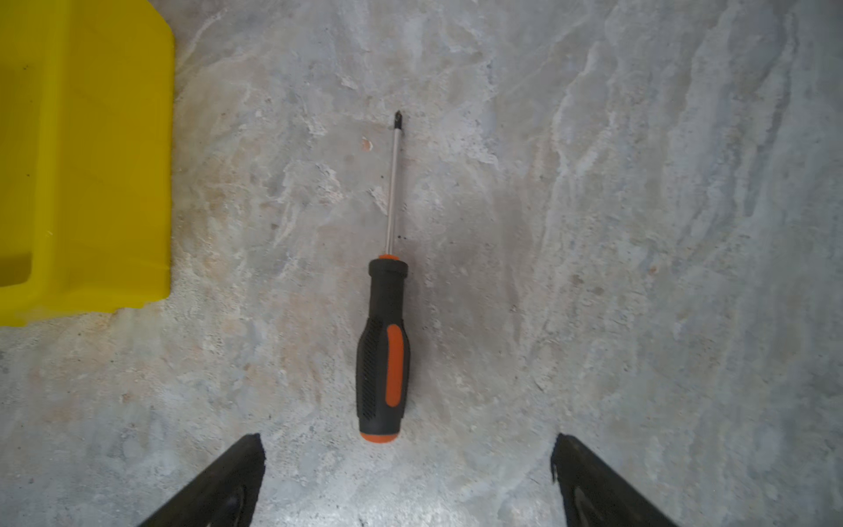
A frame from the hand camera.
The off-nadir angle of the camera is 14 degrees.
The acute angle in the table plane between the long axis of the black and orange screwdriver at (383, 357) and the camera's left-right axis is 89 degrees.
